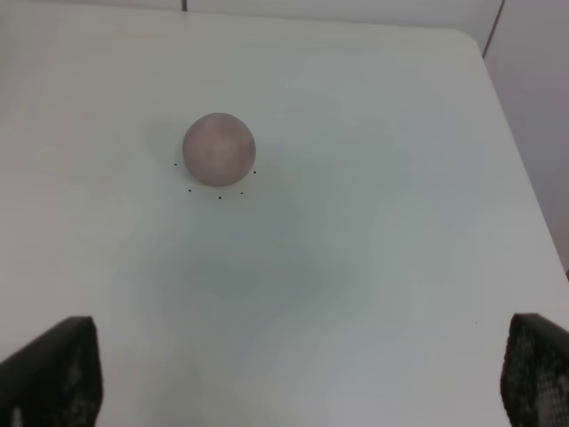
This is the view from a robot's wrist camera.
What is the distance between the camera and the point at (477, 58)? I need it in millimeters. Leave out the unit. 643
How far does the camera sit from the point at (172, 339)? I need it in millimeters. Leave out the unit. 382
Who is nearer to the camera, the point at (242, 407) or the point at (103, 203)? point at (242, 407)
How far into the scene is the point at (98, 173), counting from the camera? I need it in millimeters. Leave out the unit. 484
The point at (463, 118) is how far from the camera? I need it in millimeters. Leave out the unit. 566
